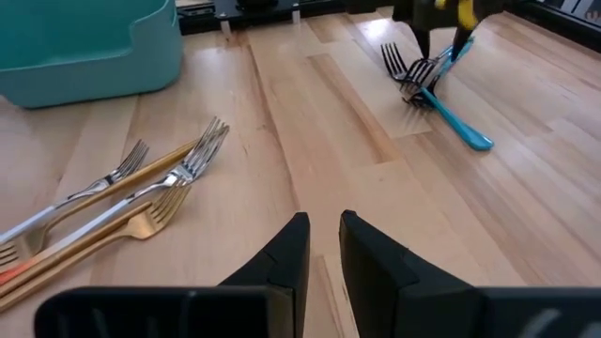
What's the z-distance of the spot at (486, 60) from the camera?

35.3 cm

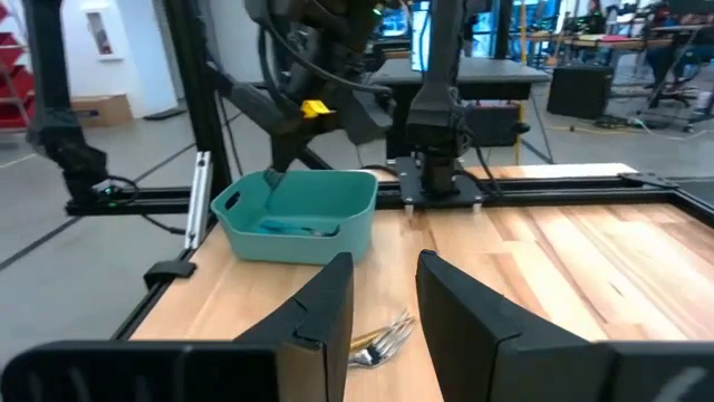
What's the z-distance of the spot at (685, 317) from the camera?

35.7 cm

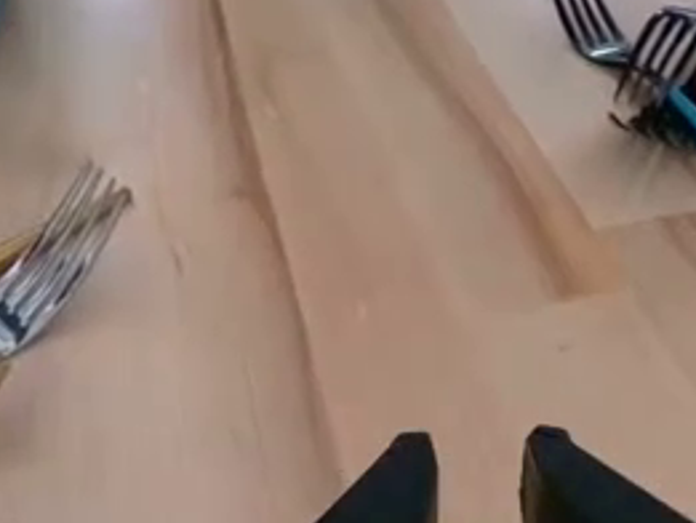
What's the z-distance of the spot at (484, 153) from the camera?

29.4 cm

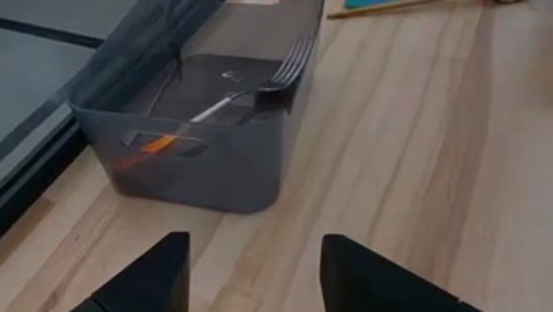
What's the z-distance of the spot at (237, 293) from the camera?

30.4 cm

